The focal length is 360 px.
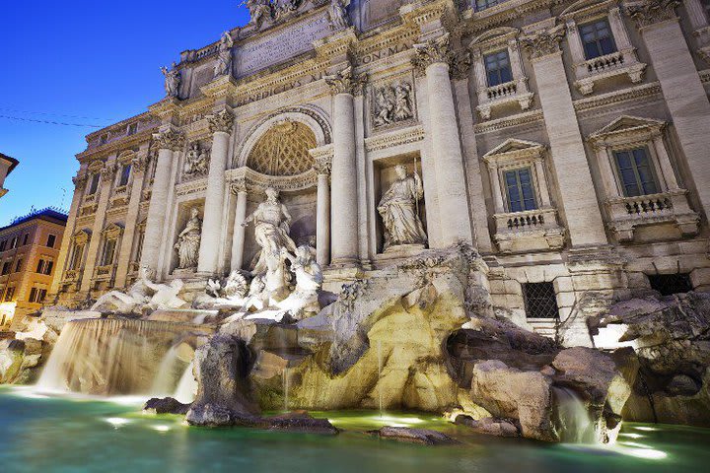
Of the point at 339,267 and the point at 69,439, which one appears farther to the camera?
the point at 339,267

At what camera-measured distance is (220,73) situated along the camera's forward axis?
58.6 ft

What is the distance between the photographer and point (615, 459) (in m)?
4.07

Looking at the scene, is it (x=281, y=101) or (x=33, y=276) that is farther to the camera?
(x=33, y=276)

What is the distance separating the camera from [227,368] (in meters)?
5.70

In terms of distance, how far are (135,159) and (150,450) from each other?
67.9 ft

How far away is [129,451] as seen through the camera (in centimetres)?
379

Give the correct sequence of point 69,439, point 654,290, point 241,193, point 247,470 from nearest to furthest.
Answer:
point 247,470 < point 69,439 < point 654,290 < point 241,193

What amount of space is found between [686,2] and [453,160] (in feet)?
27.8

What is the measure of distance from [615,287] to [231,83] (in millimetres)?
17161

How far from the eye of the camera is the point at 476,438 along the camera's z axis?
187 inches

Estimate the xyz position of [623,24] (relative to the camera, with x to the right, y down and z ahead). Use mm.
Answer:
(8777, -6941, 11820)

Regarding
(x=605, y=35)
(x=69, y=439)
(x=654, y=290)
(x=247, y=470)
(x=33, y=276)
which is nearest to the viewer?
(x=247, y=470)

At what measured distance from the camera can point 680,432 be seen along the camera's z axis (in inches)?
219

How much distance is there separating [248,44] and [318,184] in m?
9.56

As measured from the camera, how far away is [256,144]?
1666 cm

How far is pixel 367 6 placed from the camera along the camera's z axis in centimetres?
1596

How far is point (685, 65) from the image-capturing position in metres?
10.6

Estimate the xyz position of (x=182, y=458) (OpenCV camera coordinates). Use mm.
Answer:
(-1707, 2206, 3590)

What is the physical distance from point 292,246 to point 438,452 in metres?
10.5

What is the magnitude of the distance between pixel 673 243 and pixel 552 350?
483 cm

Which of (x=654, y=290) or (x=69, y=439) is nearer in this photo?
(x=69, y=439)

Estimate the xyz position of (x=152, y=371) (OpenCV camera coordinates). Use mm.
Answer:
(-4399, 2922, 7855)
